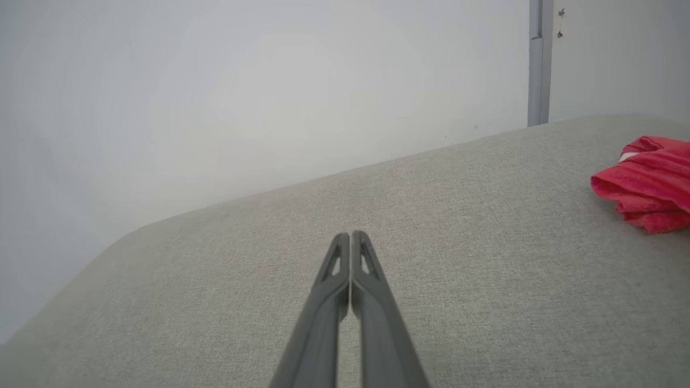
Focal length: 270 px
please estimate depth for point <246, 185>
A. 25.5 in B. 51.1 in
A

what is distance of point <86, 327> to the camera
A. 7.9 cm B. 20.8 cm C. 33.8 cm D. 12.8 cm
C

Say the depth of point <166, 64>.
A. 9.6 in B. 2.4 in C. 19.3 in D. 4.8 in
C

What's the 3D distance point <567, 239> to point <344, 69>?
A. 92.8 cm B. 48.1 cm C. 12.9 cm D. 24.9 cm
B

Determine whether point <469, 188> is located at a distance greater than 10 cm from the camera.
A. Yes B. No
A

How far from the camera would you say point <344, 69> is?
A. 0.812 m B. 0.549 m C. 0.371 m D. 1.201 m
B

